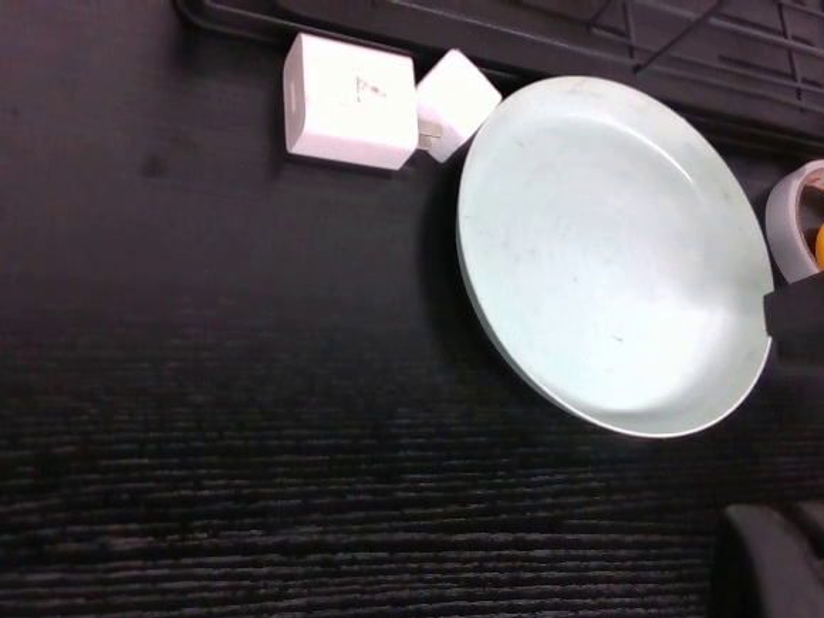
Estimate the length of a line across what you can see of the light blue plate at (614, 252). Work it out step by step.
Physical size ≈ 18.7 cm
Edges: (483, 128), (748, 392)
Size in pixels = √((748 − 483)² + (392 − 128)²) = 374 px
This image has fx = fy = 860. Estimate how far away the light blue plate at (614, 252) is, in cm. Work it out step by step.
Distance = focal length × physical size ÷ size in pixels = 860 × 18.7 ÷ 374 = 43.0 cm
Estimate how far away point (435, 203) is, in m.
0.418
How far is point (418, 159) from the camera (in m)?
0.422
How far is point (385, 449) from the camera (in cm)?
36.6
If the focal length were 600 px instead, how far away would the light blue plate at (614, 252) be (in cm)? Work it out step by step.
Distance = focal length × physical size ÷ size in pixels = 600 × 18.7 ÷ 374 = 30.0 cm
